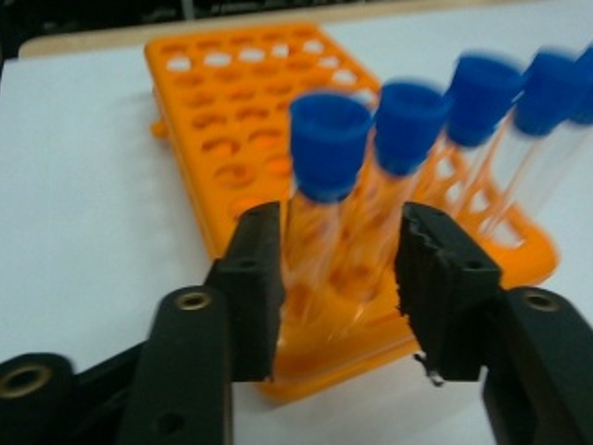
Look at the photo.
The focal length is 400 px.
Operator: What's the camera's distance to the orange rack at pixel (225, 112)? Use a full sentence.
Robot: Relative to the camera, the orange rack at pixel (225, 112) sits at a depth of 21.0 cm.
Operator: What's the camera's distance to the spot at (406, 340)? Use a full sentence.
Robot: Relative to the camera, the spot at (406, 340) sits at a depth of 13.8 cm.
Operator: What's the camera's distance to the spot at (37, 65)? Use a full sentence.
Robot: Relative to the camera, the spot at (37, 65) sits at a depth of 33.5 cm.
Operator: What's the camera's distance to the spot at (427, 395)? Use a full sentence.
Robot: Relative to the camera, the spot at (427, 395) sits at a depth of 16.1 cm.
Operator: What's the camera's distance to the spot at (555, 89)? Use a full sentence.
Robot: Relative to the camera, the spot at (555, 89) sits at a depth of 10.0 cm.
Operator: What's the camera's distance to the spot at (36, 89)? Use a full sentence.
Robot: Relative to the camera, the spot at (36, 89) sits at a depth of 31.0 cm.
